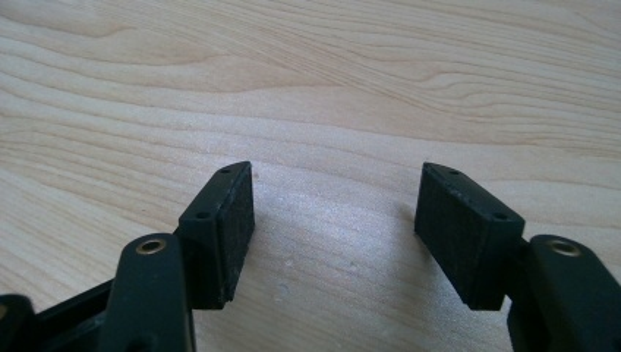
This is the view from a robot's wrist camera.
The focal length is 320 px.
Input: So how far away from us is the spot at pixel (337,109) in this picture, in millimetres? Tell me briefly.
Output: It's roughly 136 millimeters from the lens.
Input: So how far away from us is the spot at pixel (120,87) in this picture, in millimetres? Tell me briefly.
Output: It's roughly 141 millimeters from the lens.
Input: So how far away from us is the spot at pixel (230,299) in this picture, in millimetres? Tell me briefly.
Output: It's roughly 73 millimeters from the lens.
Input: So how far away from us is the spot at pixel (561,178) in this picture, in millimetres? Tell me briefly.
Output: It's roughly 122 millimeters from the lens.
